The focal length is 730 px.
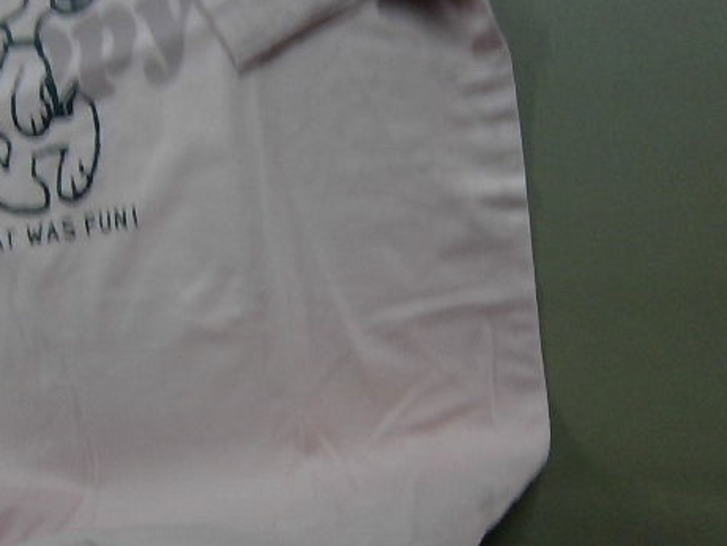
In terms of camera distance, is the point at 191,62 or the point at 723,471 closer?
the point at 723,471

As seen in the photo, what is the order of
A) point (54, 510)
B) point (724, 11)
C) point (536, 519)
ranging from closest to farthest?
point (724, 11)
point (536, 519)
point (54, 510)

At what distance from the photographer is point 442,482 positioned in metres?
0.318

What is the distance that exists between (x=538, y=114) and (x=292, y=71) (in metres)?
0.111

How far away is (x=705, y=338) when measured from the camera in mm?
299

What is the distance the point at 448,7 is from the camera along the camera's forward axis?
31.6 centimetres

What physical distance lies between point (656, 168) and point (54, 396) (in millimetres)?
309

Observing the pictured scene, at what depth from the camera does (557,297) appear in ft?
1.024

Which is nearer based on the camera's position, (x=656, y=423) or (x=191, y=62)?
(x=656, y=423)

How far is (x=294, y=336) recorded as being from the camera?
34.2 centimetres

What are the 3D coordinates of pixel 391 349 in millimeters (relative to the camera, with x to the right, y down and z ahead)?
(13, 34, 331)

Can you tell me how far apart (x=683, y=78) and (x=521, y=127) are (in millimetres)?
63

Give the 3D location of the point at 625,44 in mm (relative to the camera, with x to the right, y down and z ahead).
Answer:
(104, -91, 299)

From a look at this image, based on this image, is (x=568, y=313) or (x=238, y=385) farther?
(x=238, y=385)

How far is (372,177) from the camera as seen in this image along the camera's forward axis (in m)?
0.328

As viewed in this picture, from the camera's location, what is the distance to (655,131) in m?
0.299

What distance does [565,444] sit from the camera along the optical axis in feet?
1.034

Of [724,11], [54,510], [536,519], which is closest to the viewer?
[724,11]

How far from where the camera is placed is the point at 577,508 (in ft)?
1.035

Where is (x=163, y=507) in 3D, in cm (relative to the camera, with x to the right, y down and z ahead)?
(-10.0, 11.7, 35.9)

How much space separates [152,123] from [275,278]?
9.8 centimetres

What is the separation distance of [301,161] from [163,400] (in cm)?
13.8

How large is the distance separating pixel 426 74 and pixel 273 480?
0.652ft
